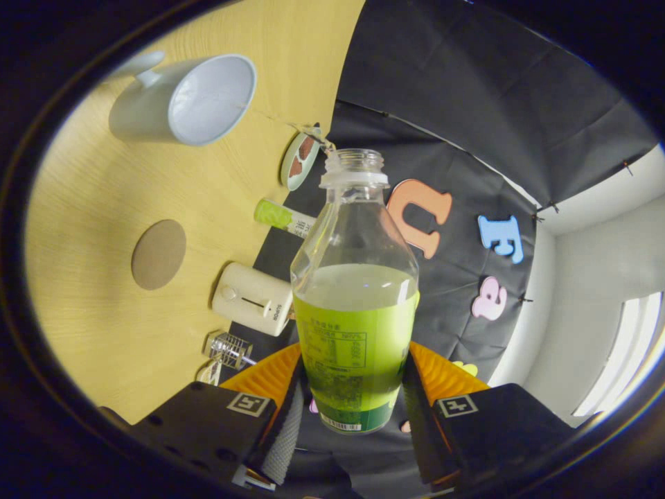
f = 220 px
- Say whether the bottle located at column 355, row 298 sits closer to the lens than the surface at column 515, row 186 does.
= Yes
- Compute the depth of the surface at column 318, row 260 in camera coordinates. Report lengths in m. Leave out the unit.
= 0.099
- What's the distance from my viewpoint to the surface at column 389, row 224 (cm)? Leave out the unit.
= 10.5
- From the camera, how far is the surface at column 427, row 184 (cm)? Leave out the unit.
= 86.8
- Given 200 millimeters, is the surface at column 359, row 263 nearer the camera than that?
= Yes
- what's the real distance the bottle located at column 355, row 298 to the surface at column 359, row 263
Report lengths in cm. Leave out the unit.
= 1.7
